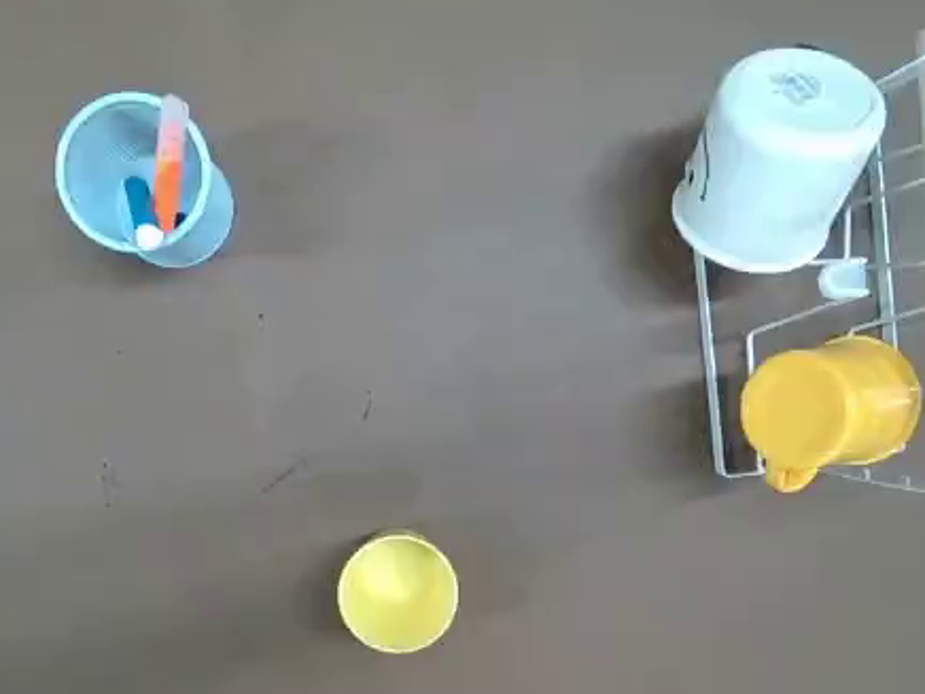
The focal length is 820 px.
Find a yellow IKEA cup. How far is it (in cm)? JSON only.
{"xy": [841, 402], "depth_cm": 42.5}
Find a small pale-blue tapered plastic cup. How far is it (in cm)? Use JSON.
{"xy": [105, 147], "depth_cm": 49.6}
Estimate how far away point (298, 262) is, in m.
0.571
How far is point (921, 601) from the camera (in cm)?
60.4
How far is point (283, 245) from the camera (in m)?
0.569
